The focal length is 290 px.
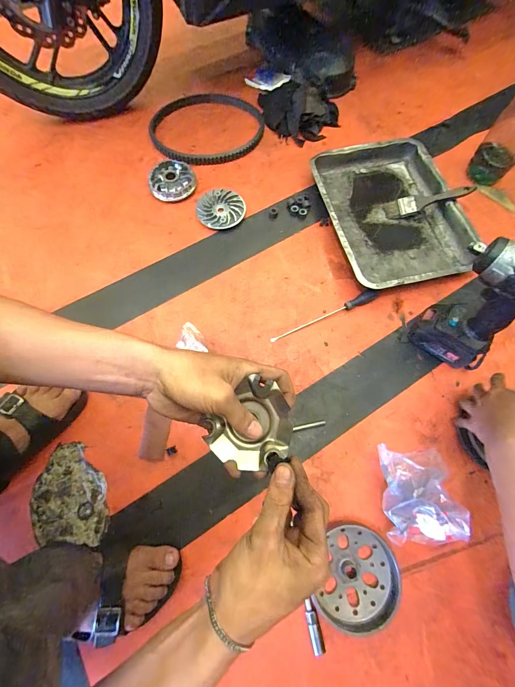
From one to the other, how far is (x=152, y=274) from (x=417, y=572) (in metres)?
0.73

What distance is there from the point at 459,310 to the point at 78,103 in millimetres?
1034

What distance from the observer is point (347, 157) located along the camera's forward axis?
74.5 cm

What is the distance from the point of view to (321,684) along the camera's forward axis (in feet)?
1.36

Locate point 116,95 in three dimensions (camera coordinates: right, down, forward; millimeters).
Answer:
(-378, -665, 788)

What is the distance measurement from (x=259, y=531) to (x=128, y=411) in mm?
389

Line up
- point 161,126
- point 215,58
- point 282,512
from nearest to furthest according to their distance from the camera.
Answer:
point 282,512, point 161,126, point 215,58

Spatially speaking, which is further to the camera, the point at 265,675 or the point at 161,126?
the point at 161,126

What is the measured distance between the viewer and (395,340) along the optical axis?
23.59 inches

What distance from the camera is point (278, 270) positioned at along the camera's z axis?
0.65 meters

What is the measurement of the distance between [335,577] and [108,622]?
1.073 ft

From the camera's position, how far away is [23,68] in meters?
0.72

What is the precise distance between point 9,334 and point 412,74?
4.057 ft

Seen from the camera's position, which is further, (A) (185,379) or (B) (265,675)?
(B) (265,675)

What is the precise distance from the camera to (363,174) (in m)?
0.76

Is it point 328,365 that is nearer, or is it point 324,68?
point 328,365

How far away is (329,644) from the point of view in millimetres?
430

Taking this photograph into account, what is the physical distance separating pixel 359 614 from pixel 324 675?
0.09 meters

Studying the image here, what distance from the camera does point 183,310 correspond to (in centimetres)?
60.9

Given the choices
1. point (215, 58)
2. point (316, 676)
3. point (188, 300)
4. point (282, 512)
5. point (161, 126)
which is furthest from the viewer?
point (215, 58)

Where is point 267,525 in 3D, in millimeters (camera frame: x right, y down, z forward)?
(8, 145, 234)

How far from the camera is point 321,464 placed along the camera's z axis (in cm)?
51.7

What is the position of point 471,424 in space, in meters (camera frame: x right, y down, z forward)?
(0.345, 0.130, 0.475)
